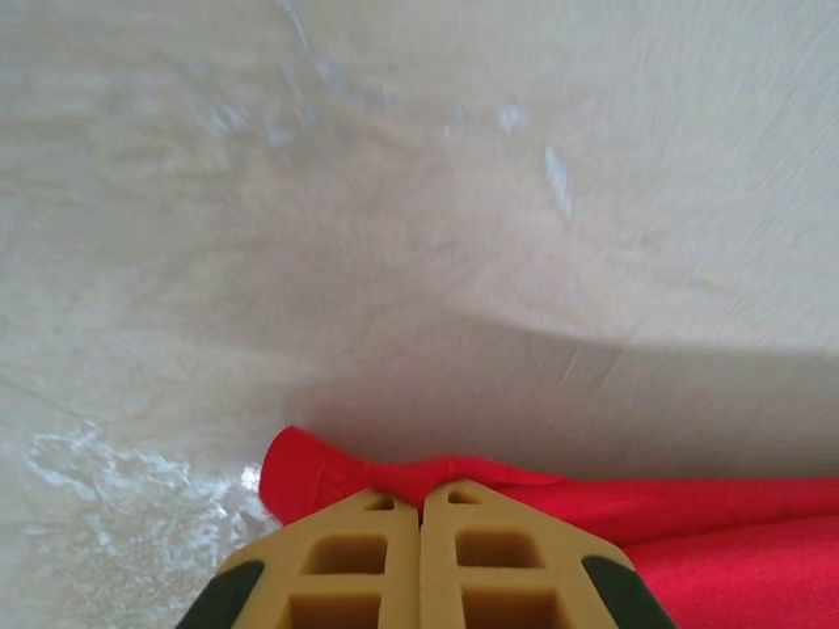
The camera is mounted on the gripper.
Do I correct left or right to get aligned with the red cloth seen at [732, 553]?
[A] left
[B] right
[B] right
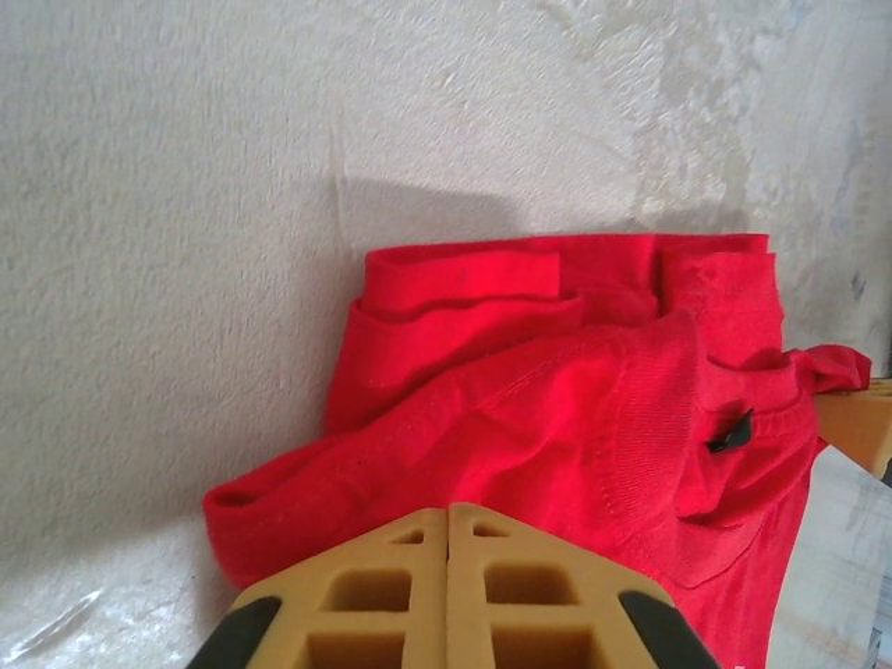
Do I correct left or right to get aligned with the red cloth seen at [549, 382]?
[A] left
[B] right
[B] right
